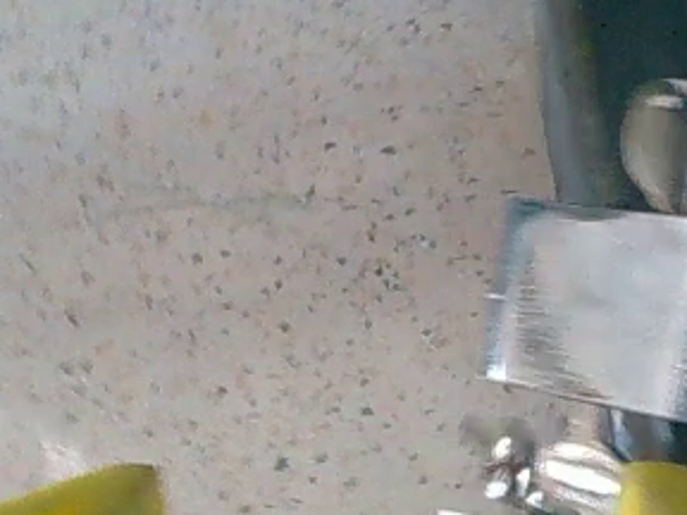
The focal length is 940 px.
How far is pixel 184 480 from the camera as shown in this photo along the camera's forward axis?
277mm

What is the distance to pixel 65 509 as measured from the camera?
0.083m

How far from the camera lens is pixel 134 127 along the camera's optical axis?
306mm

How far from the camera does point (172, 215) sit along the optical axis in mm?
296

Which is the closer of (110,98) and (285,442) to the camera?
(285,442)

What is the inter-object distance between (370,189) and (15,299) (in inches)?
4.69

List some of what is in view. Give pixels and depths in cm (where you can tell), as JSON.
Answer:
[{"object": "padlock", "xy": [607, 306], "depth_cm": 12.8}, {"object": "key", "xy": [552, 489]}]

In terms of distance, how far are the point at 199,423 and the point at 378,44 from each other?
12.8 centimetres

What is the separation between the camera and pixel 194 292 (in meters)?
0.289

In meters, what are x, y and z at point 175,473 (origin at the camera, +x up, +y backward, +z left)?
(-0.062, -0.278, 0.048)

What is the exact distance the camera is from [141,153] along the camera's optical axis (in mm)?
303

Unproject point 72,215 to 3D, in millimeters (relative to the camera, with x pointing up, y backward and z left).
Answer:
(14, -304, 87)

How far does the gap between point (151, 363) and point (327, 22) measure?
12.0 cm

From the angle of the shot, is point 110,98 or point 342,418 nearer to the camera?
point 342,418

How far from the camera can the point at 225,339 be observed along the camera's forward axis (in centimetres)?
28.4

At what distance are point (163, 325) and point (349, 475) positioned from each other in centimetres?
7.3

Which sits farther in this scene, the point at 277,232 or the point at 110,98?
the point at 110,98

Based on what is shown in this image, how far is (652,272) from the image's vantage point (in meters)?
0.127
